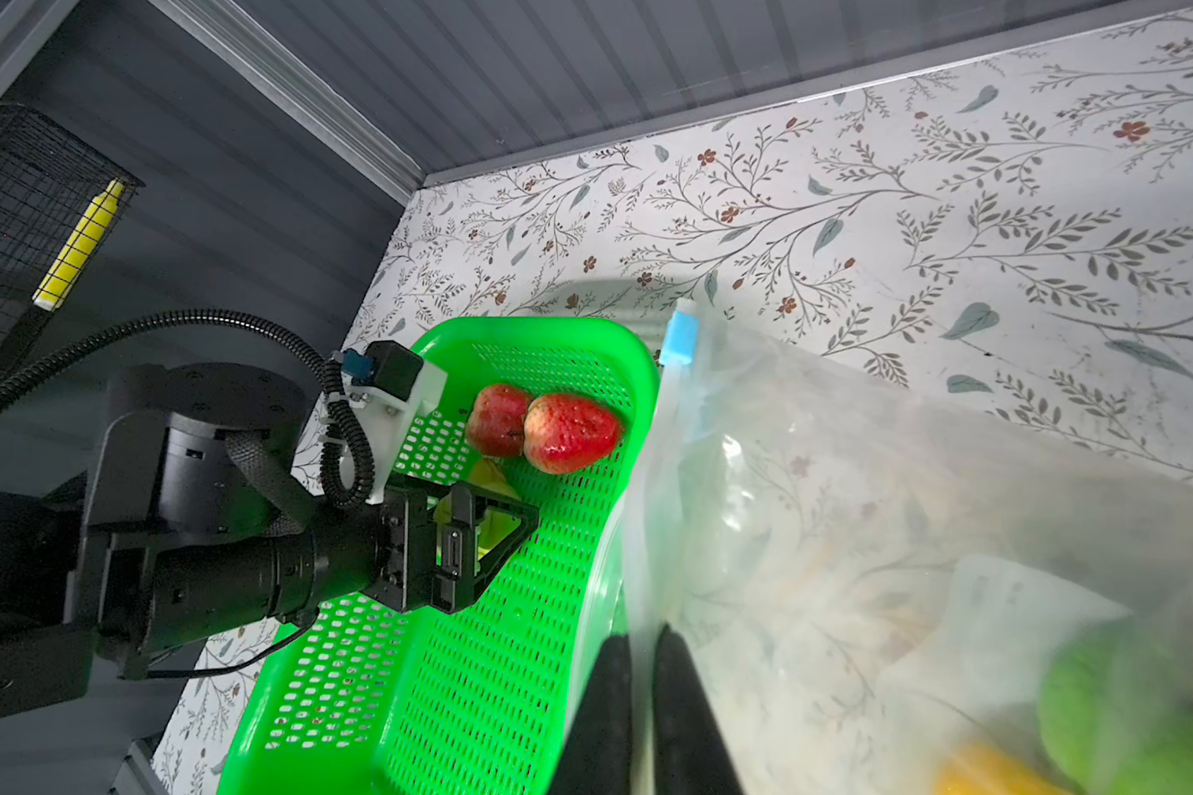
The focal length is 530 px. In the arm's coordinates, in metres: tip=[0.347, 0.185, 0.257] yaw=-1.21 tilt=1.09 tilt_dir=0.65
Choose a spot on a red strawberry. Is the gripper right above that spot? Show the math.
Red strawberry: pixel (574, 430)
Spot straight below the gripper: (638, 664)
Error right in the picture ≈ -0.165 m
Error up in the picture ≈ 0.158 m
Picture right, in the arm's axes = (cos(yaw), sin(yaw)) = (cos(-1.21), sin(-1.21)) = (0.353, -0.936)
Picture up, in the arm's axes = (-sin(yaw), cos(yaw)) = (0.936, 0.353)
Move = error right × picture right + error up × picture up = -0.165 × (0.353, -0.936) + 0.158 × (0.936, 0.353) = (0.090, 0.210) m
Goal = tip + move = (0.347, 0.185) + (0.090, 0.210) = (0.437, 0.395) m
Length of the move = √(0.090² + 0.210²) = 0.228 m
Lined up (within 0.02 m)? 0.228 ≥ 0.02, so no
